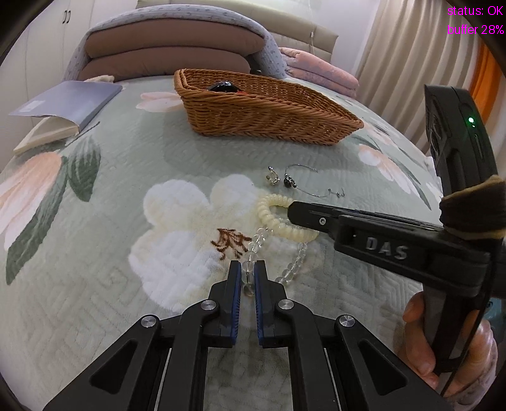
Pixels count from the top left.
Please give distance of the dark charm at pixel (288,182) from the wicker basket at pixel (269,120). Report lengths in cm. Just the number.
9.0

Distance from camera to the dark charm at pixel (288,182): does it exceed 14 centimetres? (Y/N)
Y.

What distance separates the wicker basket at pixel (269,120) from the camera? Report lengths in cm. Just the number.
21.8

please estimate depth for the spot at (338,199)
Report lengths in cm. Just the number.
20.0

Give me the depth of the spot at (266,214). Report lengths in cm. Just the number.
15.5

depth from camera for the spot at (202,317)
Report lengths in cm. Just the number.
7.2

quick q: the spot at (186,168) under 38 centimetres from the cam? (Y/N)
Y.

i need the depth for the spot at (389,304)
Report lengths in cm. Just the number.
12.6

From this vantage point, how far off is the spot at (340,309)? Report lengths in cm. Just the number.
11.8

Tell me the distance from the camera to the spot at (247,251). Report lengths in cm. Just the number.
13.5

